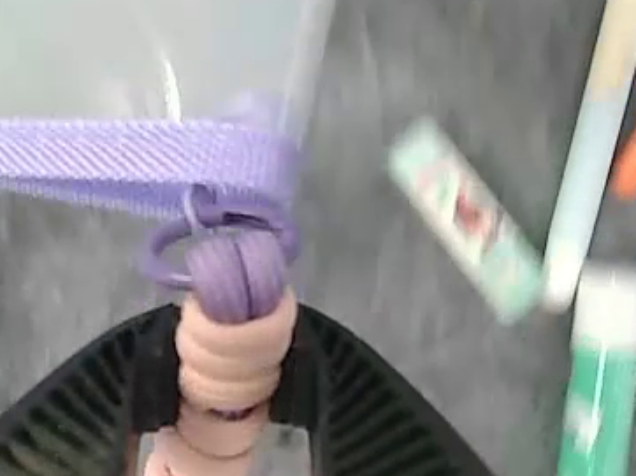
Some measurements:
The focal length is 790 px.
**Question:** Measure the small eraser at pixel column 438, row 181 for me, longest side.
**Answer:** 0.069 m.

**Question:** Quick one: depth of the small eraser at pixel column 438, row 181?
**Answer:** 0.250 m.

